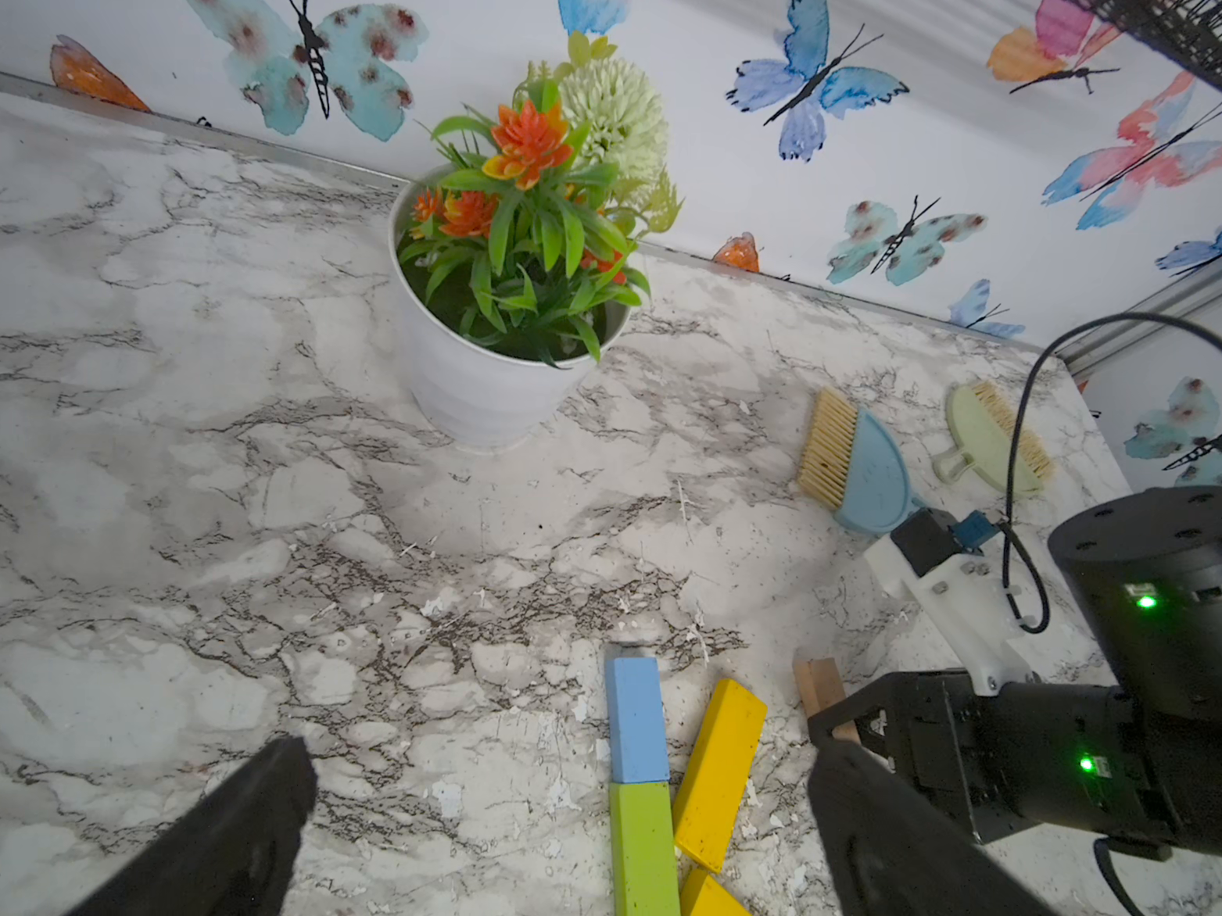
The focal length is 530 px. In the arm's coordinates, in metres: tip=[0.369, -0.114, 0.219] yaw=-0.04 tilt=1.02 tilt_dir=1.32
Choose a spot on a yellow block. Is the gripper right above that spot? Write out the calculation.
Yellow block: at (709, 796)
Where the gripper would land: (424, 772)
Offset right in the picture ~ 0.154 m
Offset up in the picture ~ -0.011 m
Picture right, in the arm's axes = (cos(yaw), sin(yaw)) = (cos(-0.04), sin(-0.04)) = (0.999, -0.040)
Picture up, in the arm's axes = (-sin(yaw), cos(yaw)) = (0.040, 0.999)
Move = offset right * picture right + offset up * picture up = 0.154 * (0.999, -0.040) + (-0.011) * (0.040, 0.999) = (0.153, -0.017) m
Goal = tip + move = (0.369, -0.114) + (0.153, -0.017) = (0.522, -0.131) m
Length of the move = sqrt(0.153**2 + (-0.017)**2) = 0.154 m
Lined up (within 0.02 m)? 0.154 >= 0.02, so no
